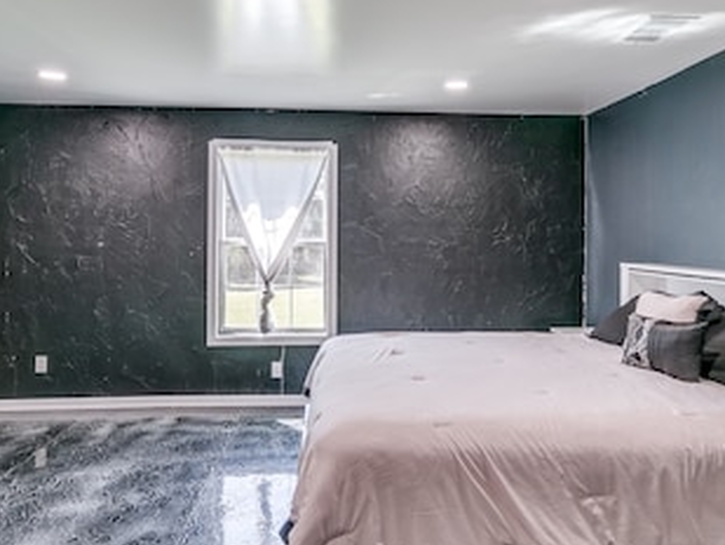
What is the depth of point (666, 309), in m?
3.105
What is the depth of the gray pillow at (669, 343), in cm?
282.4
